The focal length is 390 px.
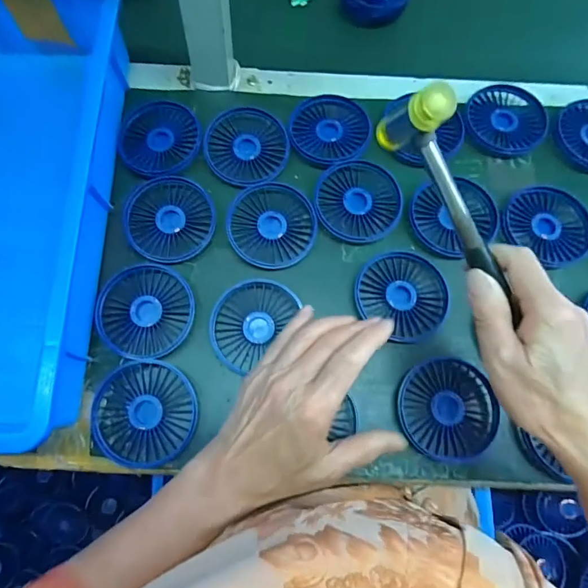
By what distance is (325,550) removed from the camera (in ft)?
0.643

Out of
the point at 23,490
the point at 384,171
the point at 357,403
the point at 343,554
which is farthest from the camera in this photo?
the point at 23,490

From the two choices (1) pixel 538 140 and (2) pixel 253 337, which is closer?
(2) pixel 253 337

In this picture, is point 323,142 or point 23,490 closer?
point 323,142

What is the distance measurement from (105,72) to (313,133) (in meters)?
0.209

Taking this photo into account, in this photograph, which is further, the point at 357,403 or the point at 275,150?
the point at 275,150

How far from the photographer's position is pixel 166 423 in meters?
0.343

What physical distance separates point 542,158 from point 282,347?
36.1 centimetres

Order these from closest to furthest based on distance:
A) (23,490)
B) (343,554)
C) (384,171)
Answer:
(343,554)
(384,171)
(23,490)

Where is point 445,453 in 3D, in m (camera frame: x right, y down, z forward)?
(0.131, 0.138, 0.352)

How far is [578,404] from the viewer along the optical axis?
245 mm

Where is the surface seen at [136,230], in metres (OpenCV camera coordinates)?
(-0.155, -0.062, 0.380)

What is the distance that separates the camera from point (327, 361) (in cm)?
27.8

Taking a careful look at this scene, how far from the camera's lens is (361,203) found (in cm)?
40.6

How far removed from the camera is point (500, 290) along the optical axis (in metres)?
0.272

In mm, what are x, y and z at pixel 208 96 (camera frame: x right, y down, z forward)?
(-98, -224, 442)

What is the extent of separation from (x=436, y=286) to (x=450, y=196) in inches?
5.20

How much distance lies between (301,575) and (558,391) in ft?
0.594

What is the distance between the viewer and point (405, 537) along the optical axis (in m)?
0.210

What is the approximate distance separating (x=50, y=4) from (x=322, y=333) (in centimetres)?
44.1

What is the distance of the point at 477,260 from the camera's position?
0.920 feet

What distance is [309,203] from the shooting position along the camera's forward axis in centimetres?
39.6

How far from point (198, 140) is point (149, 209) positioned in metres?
0.091
